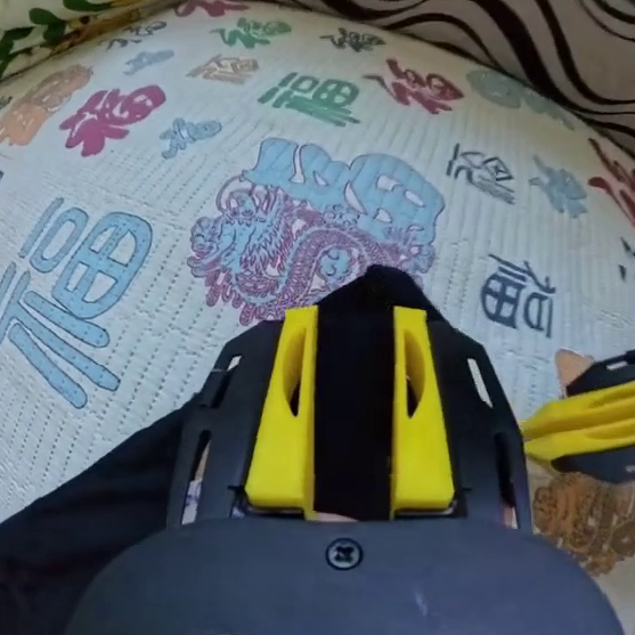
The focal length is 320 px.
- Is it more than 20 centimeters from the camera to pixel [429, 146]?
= Yep.
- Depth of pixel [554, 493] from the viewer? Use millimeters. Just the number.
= 177
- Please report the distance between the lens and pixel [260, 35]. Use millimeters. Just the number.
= 371
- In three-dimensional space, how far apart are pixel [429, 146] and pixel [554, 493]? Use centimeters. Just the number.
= 34.0
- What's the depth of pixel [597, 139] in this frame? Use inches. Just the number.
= 13.6
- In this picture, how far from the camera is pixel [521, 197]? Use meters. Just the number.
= 0.275
